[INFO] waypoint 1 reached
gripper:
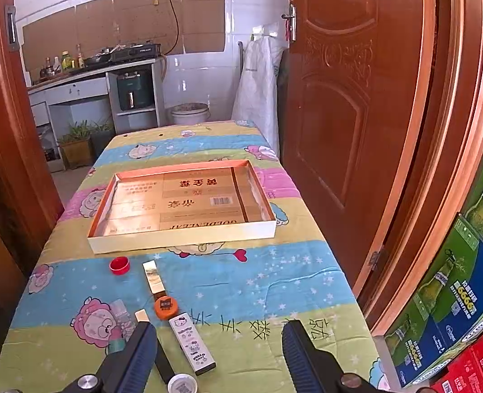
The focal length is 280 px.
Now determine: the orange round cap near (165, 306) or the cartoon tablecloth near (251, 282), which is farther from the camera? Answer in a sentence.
In terms of distance to the camera, between the orange round cap near (165, 306) and the cartoon tablecloth near (251, 282) the larger belongs to the cartoon tablecloth.
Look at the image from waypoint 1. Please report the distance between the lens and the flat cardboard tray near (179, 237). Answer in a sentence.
The estimated depth of the flat cardboard tray near (179, 237) from the camera is 408 millimetres.
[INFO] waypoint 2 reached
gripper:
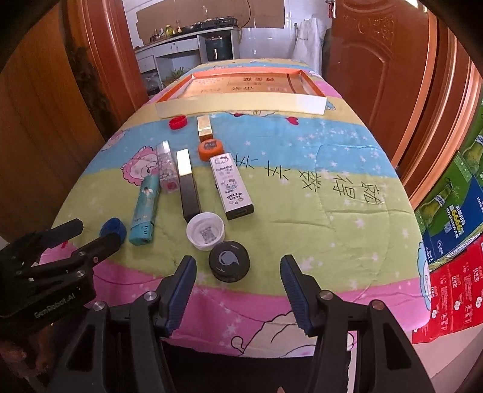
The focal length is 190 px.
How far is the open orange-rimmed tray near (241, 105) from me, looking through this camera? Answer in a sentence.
The camera's distance to the open orange-rimmed tray near (241, 105) comes out to 268 millimetres.
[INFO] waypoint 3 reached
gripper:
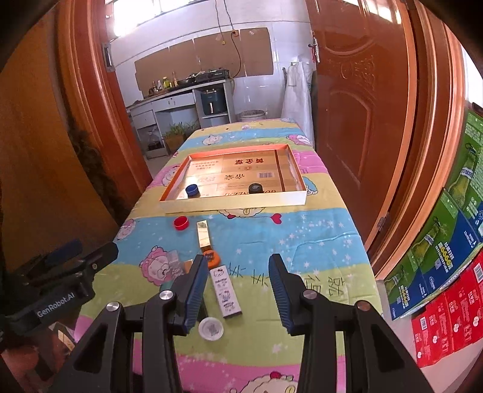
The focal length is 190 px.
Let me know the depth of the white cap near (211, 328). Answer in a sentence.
Measured from the camera, the white cap near (211, 328) is 197 millimetres away.
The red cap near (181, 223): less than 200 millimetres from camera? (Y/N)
N
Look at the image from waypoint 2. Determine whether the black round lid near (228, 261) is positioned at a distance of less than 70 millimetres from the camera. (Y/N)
N
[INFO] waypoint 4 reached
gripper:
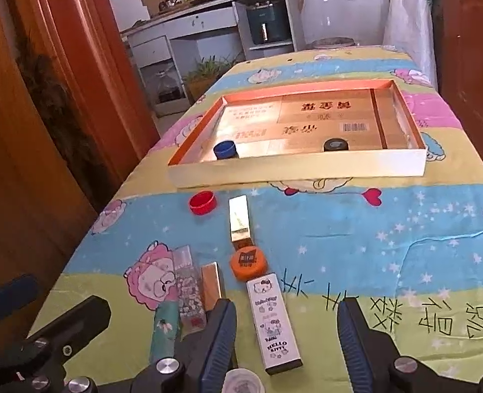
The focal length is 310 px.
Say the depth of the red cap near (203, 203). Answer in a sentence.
Looking through the camera, the red cap near (203, 203) is about 348 millimetres away.
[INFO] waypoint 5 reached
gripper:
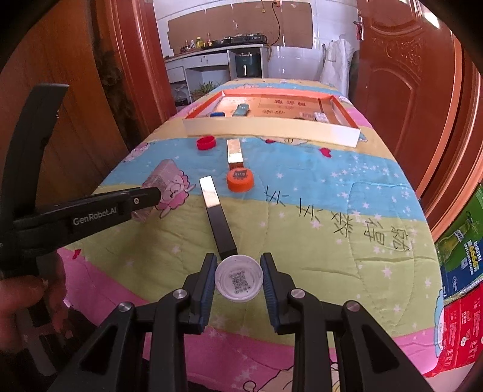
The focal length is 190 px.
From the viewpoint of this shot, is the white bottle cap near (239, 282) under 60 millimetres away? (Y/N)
N
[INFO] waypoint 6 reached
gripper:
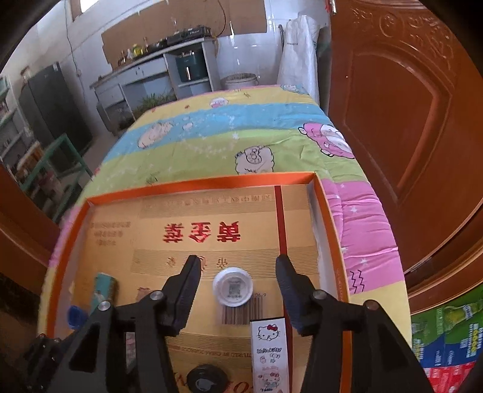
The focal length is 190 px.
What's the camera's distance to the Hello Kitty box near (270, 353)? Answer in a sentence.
The z-distance from the camera to the Hello Kitty box near (270, 353) is 97 millimetres.
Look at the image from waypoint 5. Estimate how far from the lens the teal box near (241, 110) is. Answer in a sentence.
The teal box near (241, 110) sits 335 millimetres from the camera.
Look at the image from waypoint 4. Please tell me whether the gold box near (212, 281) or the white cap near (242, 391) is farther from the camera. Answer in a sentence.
Of the gold box near (212, 281) and the white cap near (242, 391), the camera is farther from the gold box.
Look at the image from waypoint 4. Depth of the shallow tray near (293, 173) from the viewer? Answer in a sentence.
The shallow tray near (293, 173) is at a depth of 330 millimetres.
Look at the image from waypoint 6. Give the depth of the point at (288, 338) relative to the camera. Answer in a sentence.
The point at (288, 338) lies at roughly 110 millimetres from the camera.
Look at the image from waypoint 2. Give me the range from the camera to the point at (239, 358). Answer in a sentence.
The distance from the camera to the point at (239, 358) is 98 millimetres.
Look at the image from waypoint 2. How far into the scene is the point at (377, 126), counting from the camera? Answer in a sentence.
Relative to the camera, the point at (377, 126) sits at a depth of 537 millimetres.
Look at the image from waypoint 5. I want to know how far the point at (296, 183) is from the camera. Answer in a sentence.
The point at (296, 183) has a depth from the camera of 200 millimetres.
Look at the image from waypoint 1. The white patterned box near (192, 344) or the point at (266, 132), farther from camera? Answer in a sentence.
Seen from the camera, of the white patterned box near (192, 344) and the point at (266, 132) the further one is the point at (266, 132).
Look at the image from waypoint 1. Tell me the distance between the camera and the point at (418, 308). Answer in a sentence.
The range from the camera to the point at (418, 308) is 637 millimetres.
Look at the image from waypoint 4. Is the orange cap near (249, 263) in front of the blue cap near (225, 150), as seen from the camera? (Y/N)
Y
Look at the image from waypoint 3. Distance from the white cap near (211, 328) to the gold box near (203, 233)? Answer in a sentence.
The straight-line distance between the gold box near (203, 233) and the white cap near (211, 328) is 155 millimetres.
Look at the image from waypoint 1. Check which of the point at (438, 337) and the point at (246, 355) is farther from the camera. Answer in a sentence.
Of the point at (438, 337) and the point at (246, 355), the camera is farther from the point at (438, 337).
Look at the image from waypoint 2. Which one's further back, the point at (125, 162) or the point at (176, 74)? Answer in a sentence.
Out of the point at (125, 162) and the point at (176, 74), the one further from the camera is the point at (176, 74).
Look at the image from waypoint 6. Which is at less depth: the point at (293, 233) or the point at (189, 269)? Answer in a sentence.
Between the point at (293, 233) and the point at (189, 269), the lens is nearest to the point at (189, 269).
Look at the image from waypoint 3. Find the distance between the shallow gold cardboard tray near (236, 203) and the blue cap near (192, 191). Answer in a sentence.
The straight-line distance between the shallow gold cardboard tray near (236, 203) and the blue cap near (192, 191) is 120 millimetres.
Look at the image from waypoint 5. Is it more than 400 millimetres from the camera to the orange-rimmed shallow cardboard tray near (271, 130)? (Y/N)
N
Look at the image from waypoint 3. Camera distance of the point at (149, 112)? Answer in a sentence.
The distance between the lens and the point at (149, 112) is 1669 millimetres.
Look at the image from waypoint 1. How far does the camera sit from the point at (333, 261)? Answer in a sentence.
The distance between the lens and the point at (333, 261) is 398 millimetres.
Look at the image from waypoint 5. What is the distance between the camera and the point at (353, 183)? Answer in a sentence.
From the lens, the point at (353, 183) is about 194 millimetres away.
